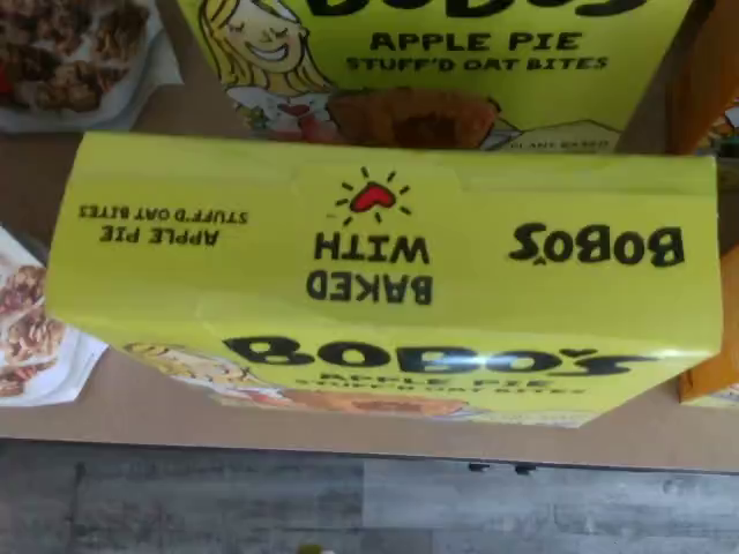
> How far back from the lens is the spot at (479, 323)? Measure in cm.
15.4
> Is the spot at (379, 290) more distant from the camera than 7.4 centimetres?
Yep.
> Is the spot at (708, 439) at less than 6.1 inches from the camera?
Nope.
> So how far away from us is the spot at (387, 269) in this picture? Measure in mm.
158
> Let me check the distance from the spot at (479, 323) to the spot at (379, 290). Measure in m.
0.024
